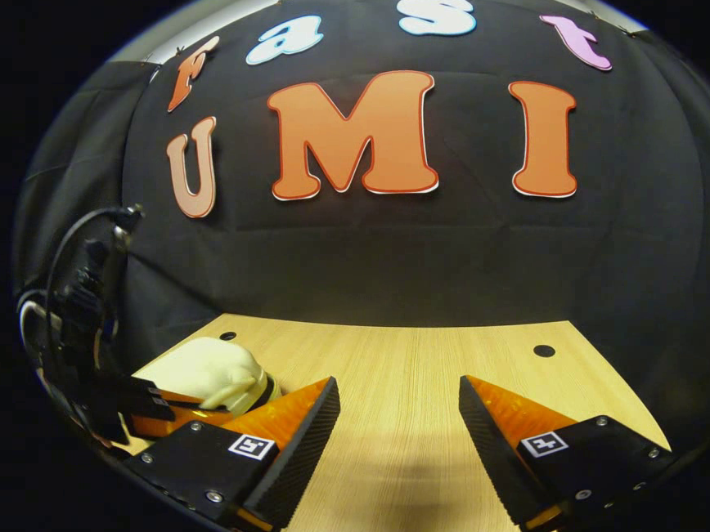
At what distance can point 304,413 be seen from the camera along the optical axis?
105mm

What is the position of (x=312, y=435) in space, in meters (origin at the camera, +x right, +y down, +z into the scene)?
(-0.023, 0.085, 0.093)

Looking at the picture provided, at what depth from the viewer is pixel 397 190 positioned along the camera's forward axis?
0.465 m

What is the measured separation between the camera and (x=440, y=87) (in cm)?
35.2

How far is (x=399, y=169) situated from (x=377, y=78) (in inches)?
8.59

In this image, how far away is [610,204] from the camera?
0.341m

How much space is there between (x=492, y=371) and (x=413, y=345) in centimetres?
19.1

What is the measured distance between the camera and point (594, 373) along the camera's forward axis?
0.318 m

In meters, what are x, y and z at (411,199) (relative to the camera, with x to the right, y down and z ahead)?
(0.104, -0.142, 0.468)

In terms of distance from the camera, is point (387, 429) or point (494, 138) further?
point (494, 138)

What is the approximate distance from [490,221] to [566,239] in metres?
0.187

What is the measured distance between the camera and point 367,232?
0.524 meters

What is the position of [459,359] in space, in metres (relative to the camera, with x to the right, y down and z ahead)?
(0.213, 0.224, 0.485)

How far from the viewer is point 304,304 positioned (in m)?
0.670

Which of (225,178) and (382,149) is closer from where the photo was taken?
(382,149)

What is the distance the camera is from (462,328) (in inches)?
23.40

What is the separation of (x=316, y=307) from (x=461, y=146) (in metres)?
0.538

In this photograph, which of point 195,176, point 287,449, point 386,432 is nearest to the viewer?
point 287,449

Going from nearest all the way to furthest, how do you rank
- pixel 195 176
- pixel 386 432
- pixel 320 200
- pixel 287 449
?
pixel 287 449 → pixel 386 432 → pixel 320 200 → pixel 195 176

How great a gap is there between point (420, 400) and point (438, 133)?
54.1 centimetres

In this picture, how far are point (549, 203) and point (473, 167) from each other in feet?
0.582

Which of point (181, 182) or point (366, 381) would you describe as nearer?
point (366, 381)

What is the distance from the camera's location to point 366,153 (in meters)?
0.442
